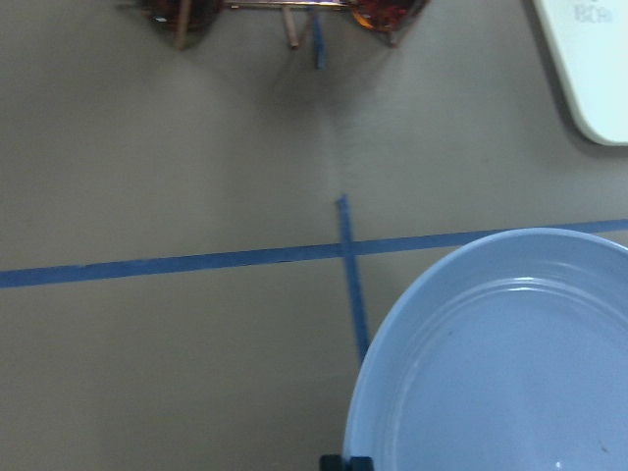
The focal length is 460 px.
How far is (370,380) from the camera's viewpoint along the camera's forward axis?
17.4 centimetres

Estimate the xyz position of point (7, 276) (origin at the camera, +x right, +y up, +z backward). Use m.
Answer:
(-0.170, -0.022, -0.252)

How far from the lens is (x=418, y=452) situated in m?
0.186

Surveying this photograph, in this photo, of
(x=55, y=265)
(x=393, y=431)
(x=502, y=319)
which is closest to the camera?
(x=393, y=431)

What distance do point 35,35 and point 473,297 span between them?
0.314 metres

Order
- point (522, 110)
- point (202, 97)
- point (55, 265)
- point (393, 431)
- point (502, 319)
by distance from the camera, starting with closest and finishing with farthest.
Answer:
1. point (393, 431)
2. point (502, 319)
3. point (55, 265)
4. point (202, 97)
5. point (522, 110)

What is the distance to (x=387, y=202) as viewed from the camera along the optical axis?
0.335 m

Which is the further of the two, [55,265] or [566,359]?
[55,265]

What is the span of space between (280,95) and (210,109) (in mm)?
53

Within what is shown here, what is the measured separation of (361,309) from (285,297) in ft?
0.174

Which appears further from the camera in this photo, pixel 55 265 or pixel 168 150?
pixel 168 150

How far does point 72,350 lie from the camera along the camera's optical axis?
25.0 centimetres

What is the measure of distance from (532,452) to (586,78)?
362 millimetres

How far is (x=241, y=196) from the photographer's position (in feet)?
0.999

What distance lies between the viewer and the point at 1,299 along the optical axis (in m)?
0.248

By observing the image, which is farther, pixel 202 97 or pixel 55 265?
pixel 202 97

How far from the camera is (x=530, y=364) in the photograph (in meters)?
0.206

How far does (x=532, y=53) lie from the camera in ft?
1.406

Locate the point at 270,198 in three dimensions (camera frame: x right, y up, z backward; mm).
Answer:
(-30, 26, -310)

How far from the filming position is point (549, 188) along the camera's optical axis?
1.263 feet

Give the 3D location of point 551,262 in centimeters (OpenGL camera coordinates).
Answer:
(10.8, -1.1, -20.7)

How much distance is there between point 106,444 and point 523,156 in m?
0.369

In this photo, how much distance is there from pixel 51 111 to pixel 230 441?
22.9cm
